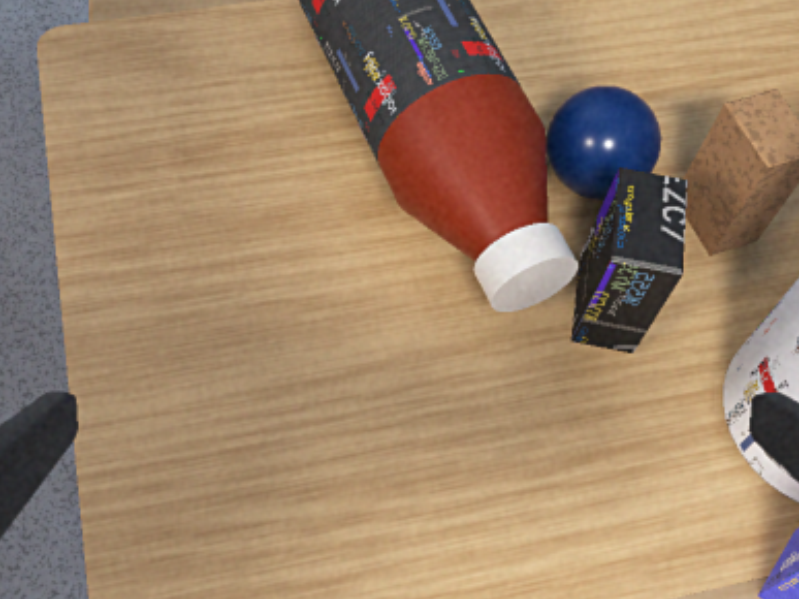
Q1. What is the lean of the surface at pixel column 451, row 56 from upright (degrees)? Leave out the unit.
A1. 89

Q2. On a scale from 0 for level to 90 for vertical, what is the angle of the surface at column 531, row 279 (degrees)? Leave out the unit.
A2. 90

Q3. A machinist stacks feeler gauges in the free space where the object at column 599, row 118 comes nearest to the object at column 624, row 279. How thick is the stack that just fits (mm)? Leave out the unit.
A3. 16

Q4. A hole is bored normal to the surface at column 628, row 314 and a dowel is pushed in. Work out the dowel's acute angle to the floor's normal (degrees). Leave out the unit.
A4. 90

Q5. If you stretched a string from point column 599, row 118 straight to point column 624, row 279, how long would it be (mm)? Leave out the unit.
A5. 66

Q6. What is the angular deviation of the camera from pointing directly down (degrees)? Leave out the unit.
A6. 29

